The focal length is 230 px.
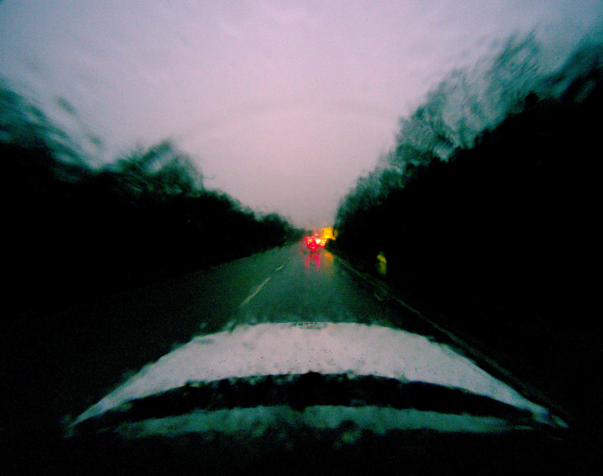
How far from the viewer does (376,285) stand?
7236mm

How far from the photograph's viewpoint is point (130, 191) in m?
15.1

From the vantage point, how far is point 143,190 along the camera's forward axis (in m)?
15.1

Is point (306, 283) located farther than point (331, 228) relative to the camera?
No

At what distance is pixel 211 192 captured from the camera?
26.4m

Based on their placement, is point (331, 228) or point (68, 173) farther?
point (331, 228)

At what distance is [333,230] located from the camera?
57516mm

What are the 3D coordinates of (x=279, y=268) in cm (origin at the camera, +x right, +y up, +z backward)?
(-138, -162, -1175)

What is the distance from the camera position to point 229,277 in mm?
9184

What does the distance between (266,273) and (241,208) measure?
2582 centimetres

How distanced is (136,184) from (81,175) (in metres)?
4.78

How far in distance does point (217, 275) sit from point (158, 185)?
1122cm

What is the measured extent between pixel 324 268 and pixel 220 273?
4832 cm

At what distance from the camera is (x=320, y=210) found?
57.4 m

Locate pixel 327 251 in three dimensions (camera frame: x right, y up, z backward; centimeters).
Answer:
(554, -369, -5763)

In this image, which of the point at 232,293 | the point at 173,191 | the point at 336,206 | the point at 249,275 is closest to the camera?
the point at 232,293

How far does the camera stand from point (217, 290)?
22.0 feet

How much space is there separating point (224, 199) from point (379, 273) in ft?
83.7

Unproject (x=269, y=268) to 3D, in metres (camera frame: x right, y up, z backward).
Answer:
(-1.86, -1.62, -11.55)

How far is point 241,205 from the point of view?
118ft

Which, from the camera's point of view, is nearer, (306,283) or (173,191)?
(306,283)

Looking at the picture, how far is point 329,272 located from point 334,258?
3899 millimetres

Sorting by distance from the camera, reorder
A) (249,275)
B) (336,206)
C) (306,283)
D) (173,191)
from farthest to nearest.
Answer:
1. (336,206)
2. (173,191)
3. (249,275)
4. (306,283)
